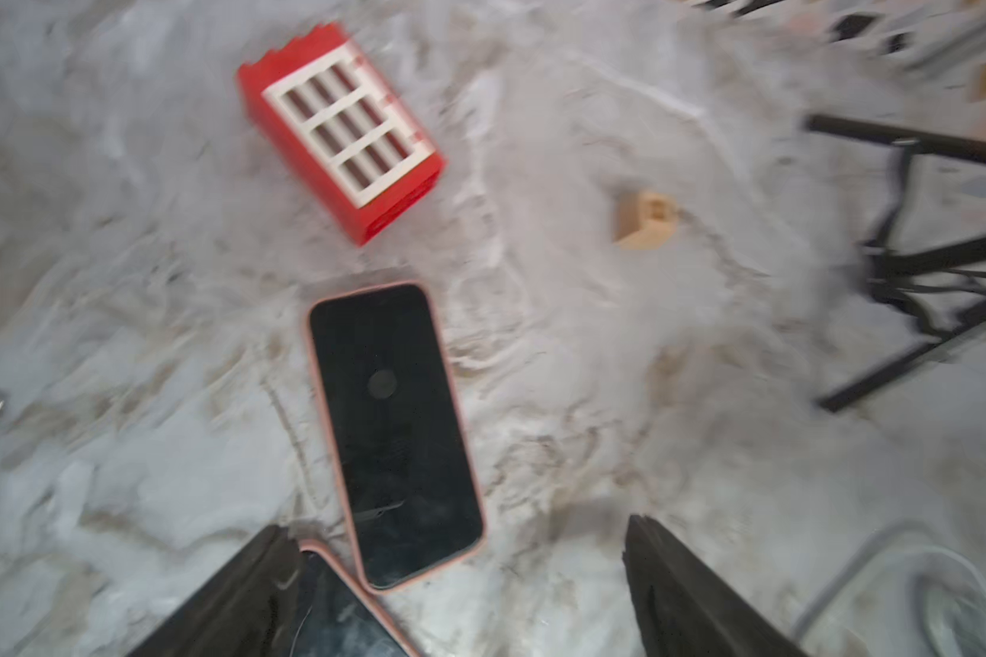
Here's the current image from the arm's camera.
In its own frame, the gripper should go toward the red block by 60 mm left and 73 mm up.
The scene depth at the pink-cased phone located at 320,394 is 209 mm.
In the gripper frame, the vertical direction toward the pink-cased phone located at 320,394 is down.
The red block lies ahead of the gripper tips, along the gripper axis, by 166 mm.
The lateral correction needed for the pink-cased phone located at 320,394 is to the left.
